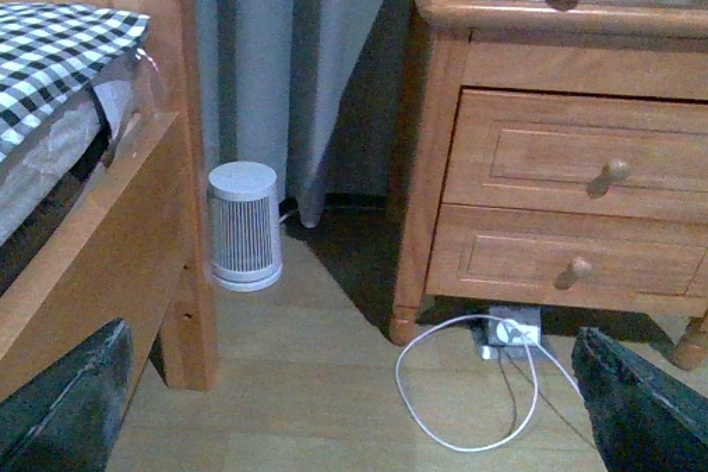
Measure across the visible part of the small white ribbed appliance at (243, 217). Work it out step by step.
Actual span ≈ 22.2 cm
Endpoints: (240, 161), (249, 290)
Apparent span = sqrt((249 - 240)^2 + (290 - 161)^2) = 129 px
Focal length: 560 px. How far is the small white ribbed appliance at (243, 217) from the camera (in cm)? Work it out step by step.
Depth = focal length * actual span / apparent span = 560 * 22.2 / 129 = 96.4 cm
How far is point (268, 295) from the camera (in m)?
0.960
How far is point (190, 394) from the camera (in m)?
0.777
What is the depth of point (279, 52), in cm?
90.3
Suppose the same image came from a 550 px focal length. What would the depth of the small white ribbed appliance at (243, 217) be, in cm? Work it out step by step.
Depth = focal length * actual span / apparent span = 550 * 22.2 / 129 = 94.7 cm
